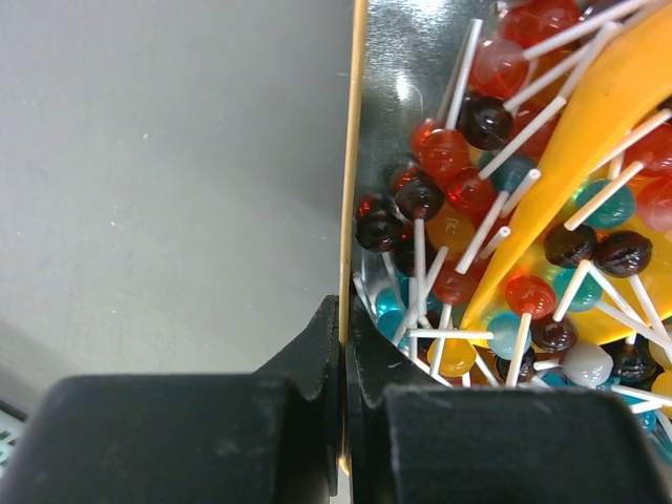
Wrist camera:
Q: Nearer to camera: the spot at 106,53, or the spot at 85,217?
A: the spot at 106,53
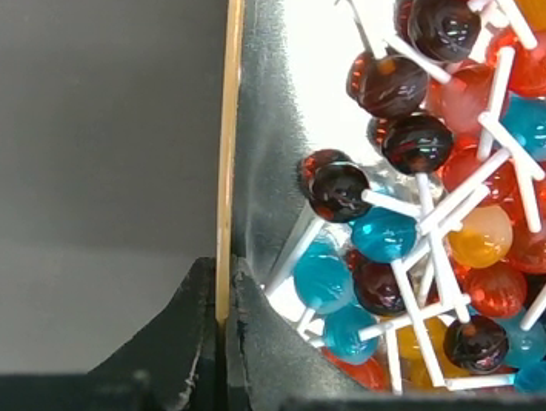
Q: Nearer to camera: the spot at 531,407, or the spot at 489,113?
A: the spot at 531,407
